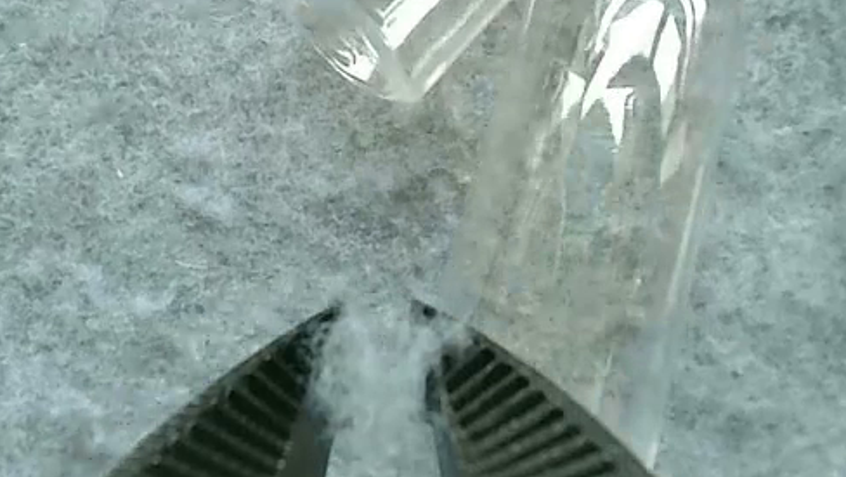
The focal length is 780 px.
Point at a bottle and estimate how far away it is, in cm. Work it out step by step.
Location: (576, 243)
Opposite edges: (487, 131), (707, 178)
Apparent size = √((707 - 487)² + (178 - 131)²) = 225 px
Physical size ≈ 4.8 cm
Depth = focal length × physical size / apparent size = 780 × 4.8 / 225 = 16.6 cm
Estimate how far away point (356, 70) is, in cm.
16.5
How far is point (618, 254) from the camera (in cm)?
16.3
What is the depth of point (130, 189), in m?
0.17
